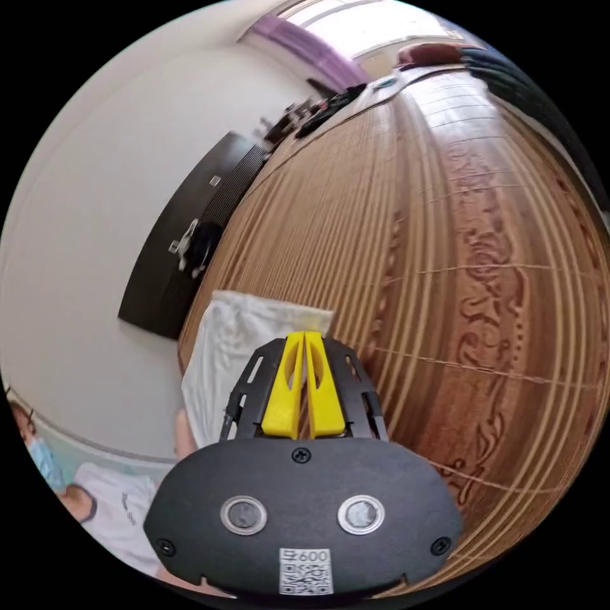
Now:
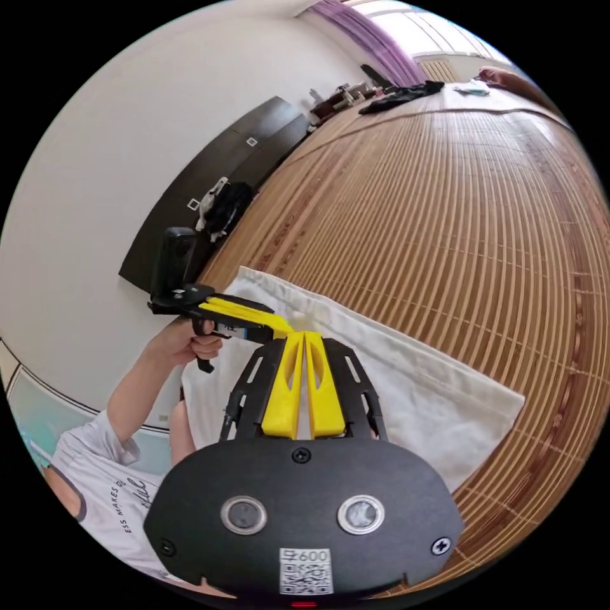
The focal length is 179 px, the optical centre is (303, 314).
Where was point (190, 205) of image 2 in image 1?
[171, 248]
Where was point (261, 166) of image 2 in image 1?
[228, 202]
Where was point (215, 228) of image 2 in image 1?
[194, 265]
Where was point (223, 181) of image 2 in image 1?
[195, 223]
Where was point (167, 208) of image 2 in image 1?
[150, 256]
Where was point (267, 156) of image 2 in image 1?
[232, 192]
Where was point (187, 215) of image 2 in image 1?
[170, 259]
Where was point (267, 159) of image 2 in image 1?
[233, 195]
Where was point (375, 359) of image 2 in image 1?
[279, 313]
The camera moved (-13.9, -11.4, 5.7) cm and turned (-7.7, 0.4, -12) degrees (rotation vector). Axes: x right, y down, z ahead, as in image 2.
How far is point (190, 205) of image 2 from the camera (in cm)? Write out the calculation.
Match in image 1: (171, 248)
Lens distortion: too large to triangulate
Depth ≈ 139.5 cm
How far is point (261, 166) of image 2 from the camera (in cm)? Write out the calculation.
Match in image 1: (228, 202)
Lens distortion: too large to triangulate
Depth ≈ 160.9 cm
